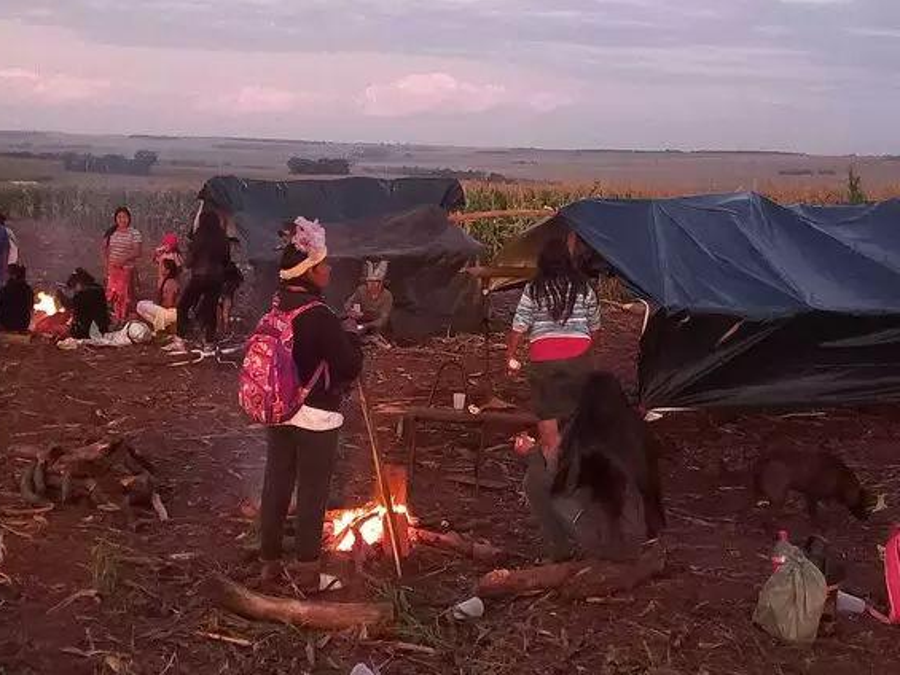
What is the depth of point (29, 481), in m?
8.102
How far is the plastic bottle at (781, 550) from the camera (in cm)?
627.0
